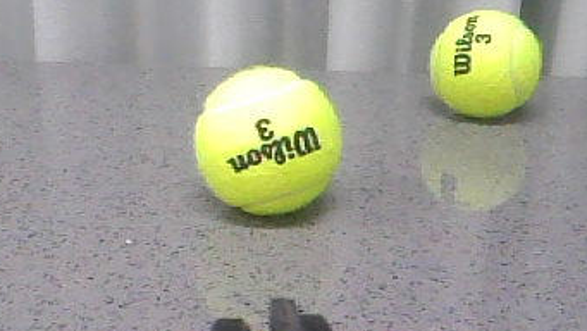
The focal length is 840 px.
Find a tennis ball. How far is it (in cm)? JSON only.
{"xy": [269, 137], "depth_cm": 36.3}
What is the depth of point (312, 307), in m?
0.318
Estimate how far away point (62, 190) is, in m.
0.423
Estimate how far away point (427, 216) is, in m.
0.399
